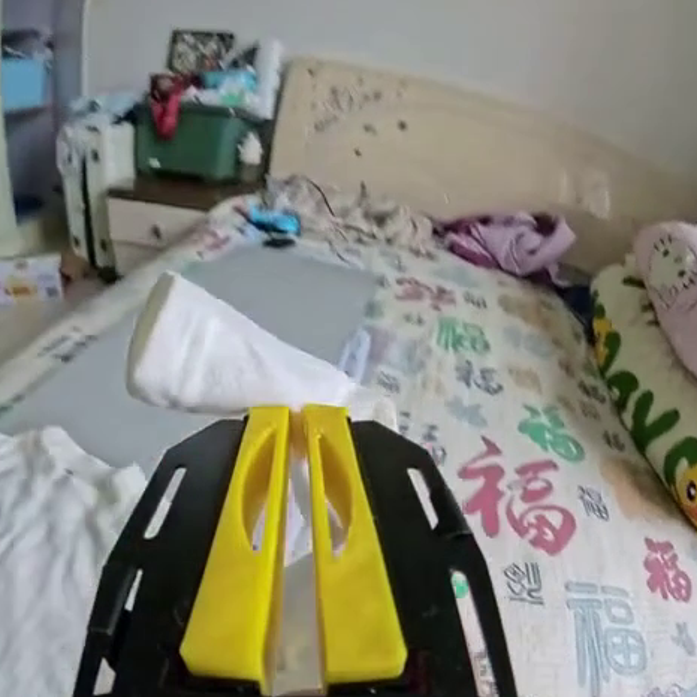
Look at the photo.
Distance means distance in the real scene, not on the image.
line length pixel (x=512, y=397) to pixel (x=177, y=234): 168 centimeters
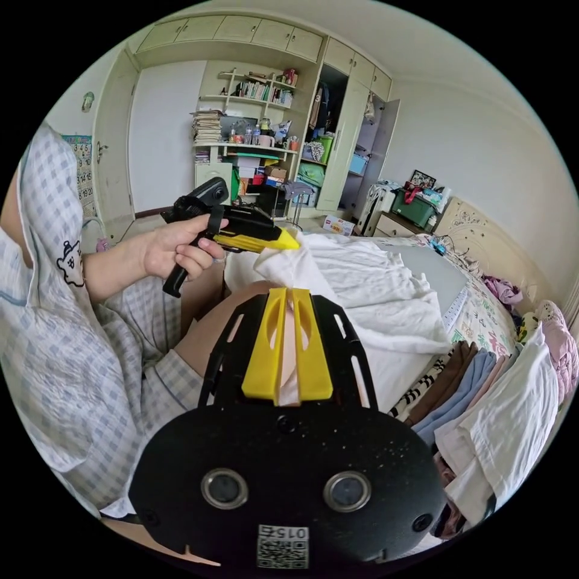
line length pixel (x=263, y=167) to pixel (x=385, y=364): 309 centimeters
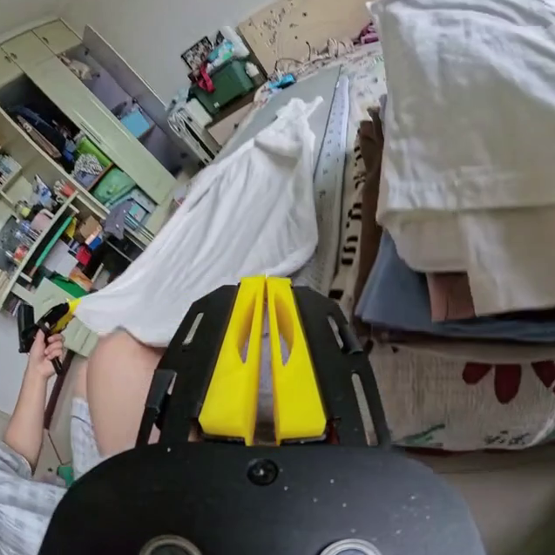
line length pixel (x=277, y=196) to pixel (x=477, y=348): 53 centimeters
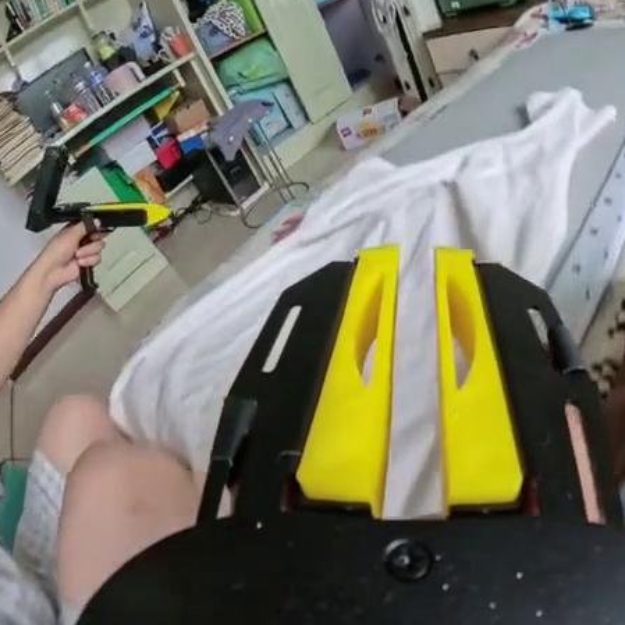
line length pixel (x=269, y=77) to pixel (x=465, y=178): 266 centimeters
